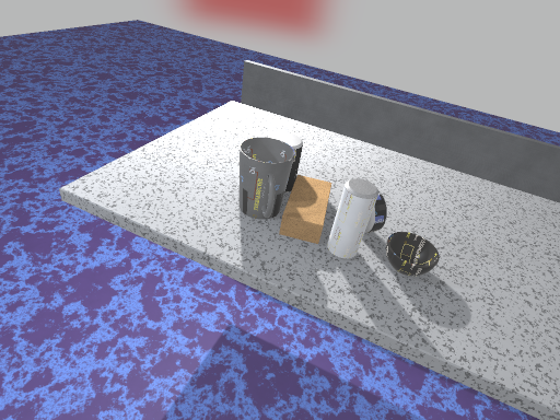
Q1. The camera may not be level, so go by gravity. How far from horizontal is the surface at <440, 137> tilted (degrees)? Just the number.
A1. 90

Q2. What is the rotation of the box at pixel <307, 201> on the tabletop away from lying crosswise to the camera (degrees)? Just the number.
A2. 78

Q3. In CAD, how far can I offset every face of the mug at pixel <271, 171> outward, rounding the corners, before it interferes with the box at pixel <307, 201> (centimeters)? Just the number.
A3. 1.1

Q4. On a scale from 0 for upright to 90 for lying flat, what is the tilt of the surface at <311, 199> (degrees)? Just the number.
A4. 90

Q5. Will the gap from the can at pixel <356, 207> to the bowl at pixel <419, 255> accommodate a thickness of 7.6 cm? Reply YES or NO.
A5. NO

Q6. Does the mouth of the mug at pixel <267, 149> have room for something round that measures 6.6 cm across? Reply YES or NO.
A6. YES

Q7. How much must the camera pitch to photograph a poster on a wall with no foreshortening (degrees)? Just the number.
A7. 36

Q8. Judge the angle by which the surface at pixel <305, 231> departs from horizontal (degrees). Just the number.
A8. 90

